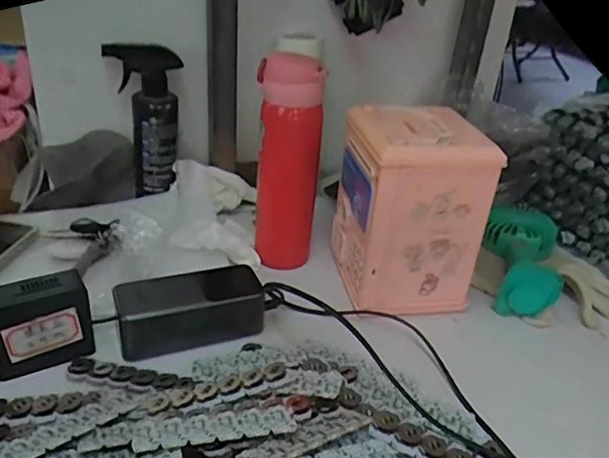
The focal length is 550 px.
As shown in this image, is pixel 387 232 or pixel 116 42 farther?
pixel 116 42

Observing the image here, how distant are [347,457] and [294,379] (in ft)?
0.277

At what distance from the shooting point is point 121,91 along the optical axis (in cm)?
70.5

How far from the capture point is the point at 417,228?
1.737 feet

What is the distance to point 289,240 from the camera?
0.631 m

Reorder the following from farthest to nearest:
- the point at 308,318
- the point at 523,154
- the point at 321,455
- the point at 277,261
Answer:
the point at 523,154 → the point at 277,261 → the point at 308,318 → the point at 321,455

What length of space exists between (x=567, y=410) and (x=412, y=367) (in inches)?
5.49

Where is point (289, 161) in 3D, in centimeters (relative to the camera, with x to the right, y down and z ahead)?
(-1.6, -7.1, 58.1)

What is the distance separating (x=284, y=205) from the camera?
0.596 metres

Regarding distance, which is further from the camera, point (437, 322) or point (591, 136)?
point (591, 136)

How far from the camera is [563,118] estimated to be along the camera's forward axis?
726 millimetres

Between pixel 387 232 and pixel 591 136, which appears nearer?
pixel 387 232

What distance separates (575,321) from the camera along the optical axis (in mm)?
596

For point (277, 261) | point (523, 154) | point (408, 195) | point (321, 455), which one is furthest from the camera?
point (523, 154)

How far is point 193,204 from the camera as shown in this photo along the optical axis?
64.1 centimetres

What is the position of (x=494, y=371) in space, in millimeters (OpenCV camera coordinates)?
(178, 133, 517)

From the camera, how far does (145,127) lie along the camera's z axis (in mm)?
698

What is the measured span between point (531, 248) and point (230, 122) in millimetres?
411

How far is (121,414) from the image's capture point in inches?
16.33

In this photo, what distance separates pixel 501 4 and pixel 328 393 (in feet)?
2.192

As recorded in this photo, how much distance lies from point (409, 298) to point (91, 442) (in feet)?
1.067

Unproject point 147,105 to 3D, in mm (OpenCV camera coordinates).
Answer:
(-189, -148, 663)

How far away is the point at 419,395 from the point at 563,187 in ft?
1.400
